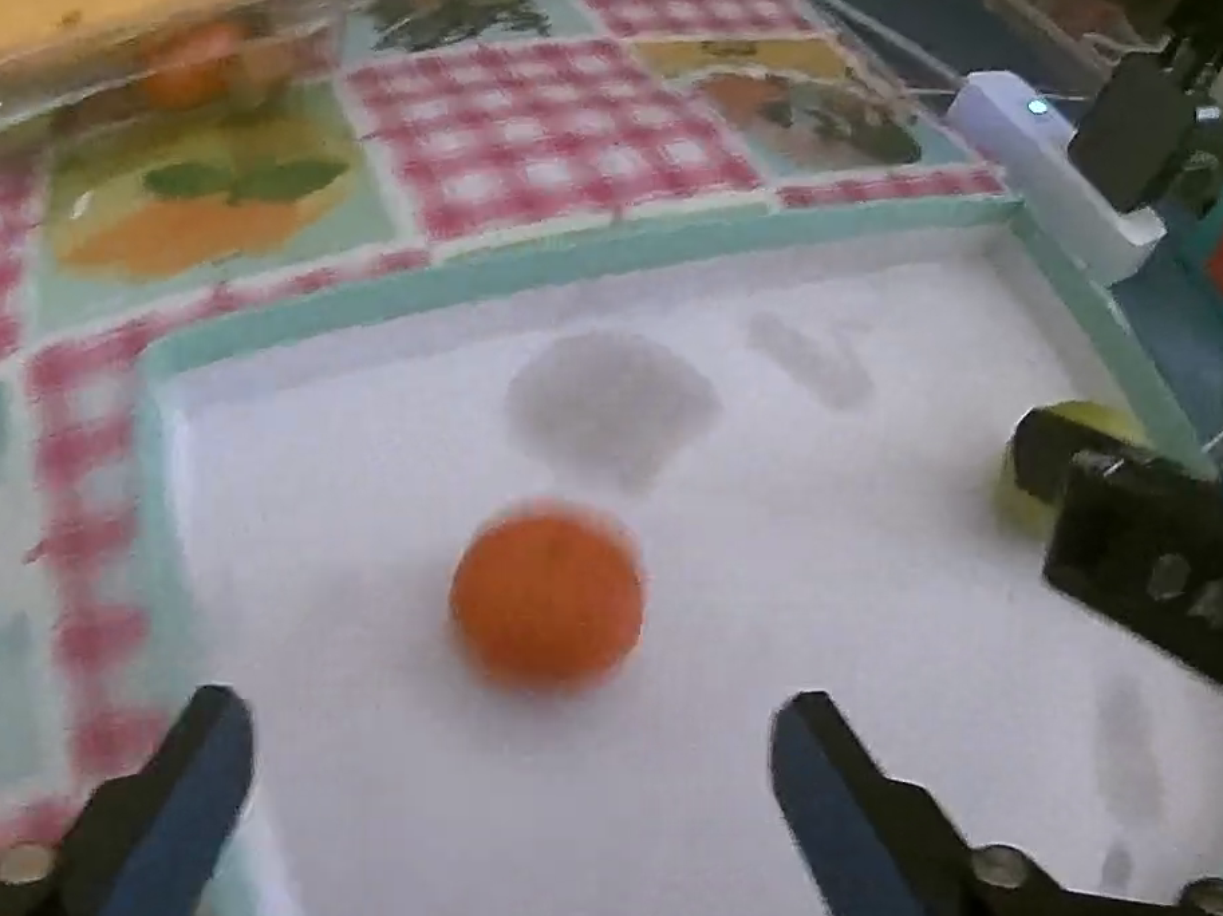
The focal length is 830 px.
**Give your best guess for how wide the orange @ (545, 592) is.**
37 mm

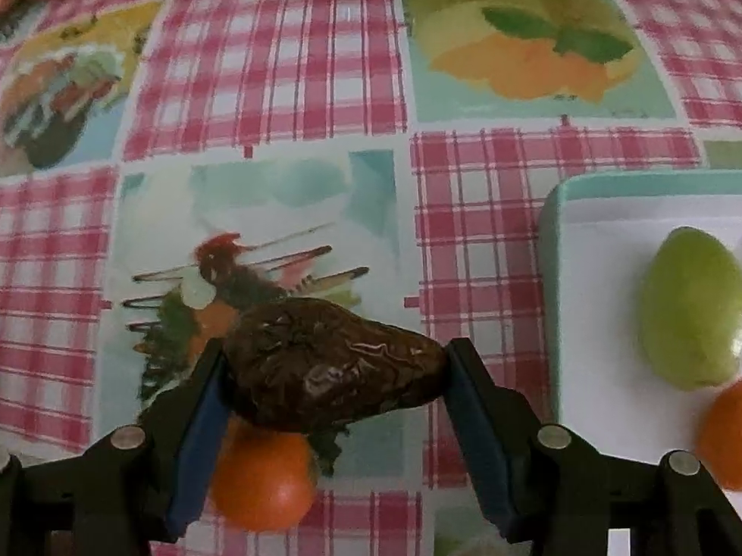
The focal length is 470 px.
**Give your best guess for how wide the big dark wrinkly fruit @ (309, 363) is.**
30 mm

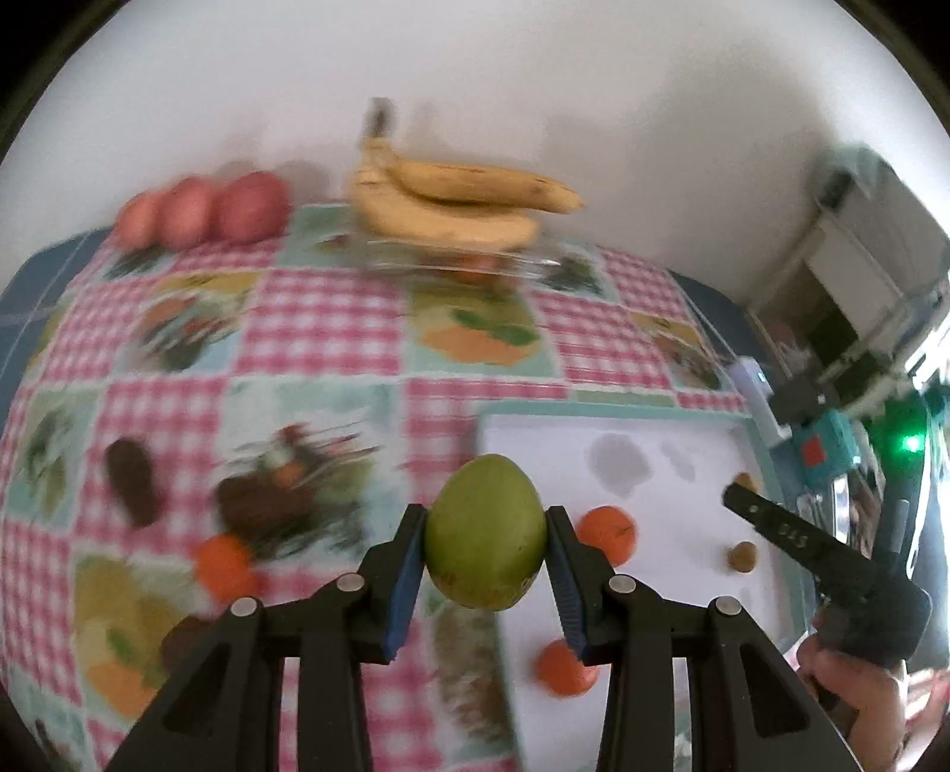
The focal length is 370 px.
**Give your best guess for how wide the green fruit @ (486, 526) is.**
37 mm

